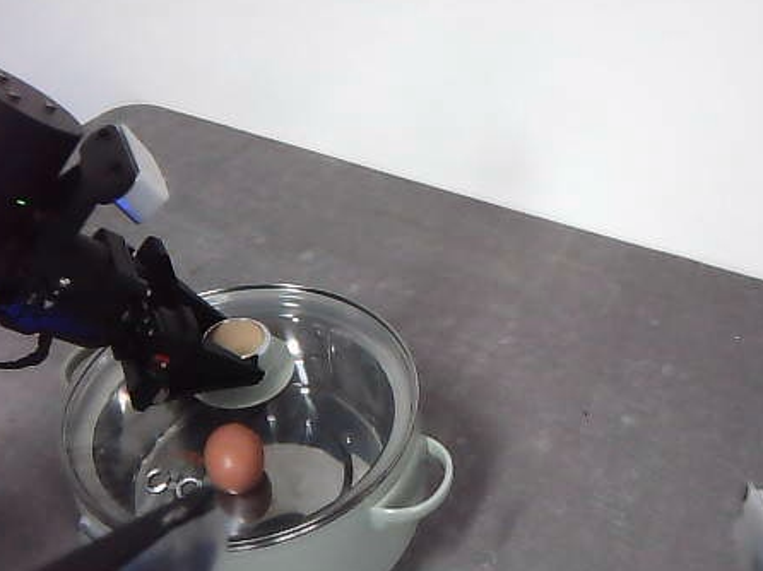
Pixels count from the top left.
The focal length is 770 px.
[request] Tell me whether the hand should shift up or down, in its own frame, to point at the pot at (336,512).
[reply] down
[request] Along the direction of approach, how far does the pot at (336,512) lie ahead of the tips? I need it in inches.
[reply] 11.6 in
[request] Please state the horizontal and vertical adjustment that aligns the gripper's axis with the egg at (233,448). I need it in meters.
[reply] left: 0.166 m; down: 0.172 m
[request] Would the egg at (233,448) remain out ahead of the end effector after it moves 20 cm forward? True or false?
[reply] true
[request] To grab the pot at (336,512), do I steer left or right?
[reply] left
